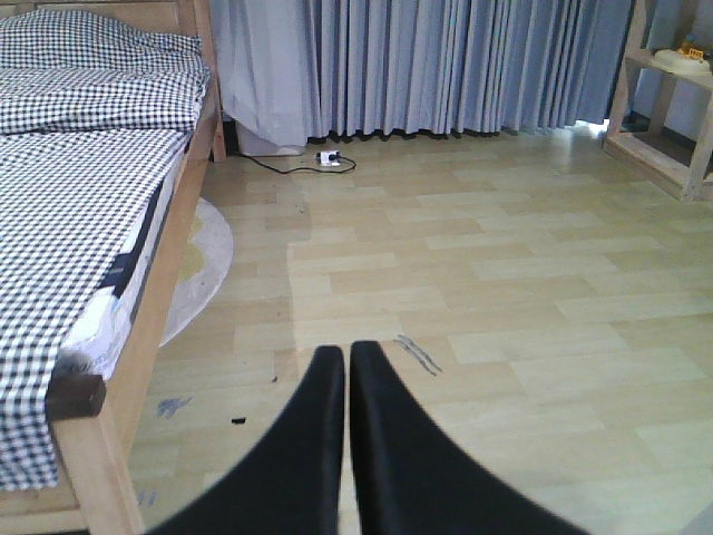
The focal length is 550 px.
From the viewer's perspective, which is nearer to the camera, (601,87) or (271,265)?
(271,265)

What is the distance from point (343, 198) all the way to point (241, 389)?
3.880ft

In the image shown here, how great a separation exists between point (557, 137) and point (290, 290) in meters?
2.044

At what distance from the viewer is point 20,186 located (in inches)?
50.31

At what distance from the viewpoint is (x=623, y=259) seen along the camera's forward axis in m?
1.962

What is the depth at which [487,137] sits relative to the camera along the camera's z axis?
3.106 m

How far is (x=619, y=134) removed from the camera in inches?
114.09

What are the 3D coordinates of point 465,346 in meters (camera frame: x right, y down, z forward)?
(0.337, 0.283, 1.549)

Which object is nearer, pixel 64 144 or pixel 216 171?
pixel 64 144

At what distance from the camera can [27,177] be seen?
1315 millimetres

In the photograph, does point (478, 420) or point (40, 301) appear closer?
point (40, 301)

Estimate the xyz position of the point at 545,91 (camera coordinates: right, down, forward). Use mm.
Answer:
(1090, -833, 3022)

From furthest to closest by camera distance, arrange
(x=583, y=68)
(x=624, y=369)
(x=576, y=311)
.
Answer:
(x=583, y=68)
(x=576, y=311)
(x=624, y=369)

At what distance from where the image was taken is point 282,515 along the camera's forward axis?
0.201 ft

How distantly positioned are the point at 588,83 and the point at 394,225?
1633 millimetres

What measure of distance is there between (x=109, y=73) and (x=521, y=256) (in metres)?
1.578

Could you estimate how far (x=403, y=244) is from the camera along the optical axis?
2.051 meters

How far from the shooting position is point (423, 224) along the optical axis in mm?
2189

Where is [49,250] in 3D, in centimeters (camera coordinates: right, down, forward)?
(-54.6, 0.9, 103.0)

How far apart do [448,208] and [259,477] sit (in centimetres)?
229.3

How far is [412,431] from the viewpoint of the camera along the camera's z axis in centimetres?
8.3

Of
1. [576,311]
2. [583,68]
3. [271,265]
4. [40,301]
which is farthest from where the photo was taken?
[583,68]

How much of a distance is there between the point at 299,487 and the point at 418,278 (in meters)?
1.801
